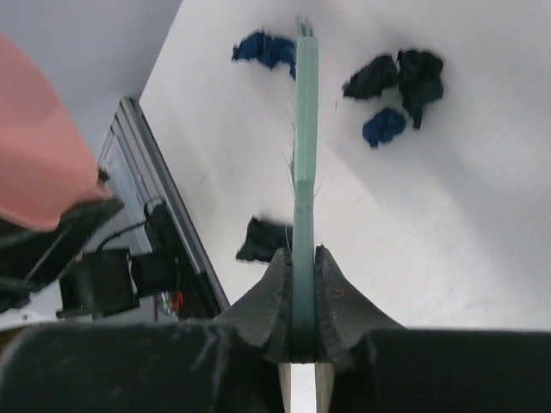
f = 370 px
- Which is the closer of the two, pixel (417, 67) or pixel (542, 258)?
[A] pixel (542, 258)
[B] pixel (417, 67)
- A
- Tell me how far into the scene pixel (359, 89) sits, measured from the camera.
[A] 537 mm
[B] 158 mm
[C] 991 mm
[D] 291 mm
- D
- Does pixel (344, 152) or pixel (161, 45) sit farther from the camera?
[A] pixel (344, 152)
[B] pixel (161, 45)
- B
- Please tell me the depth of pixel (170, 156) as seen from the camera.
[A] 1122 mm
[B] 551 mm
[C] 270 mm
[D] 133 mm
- B
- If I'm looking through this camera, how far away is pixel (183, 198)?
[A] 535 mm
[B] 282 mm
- A
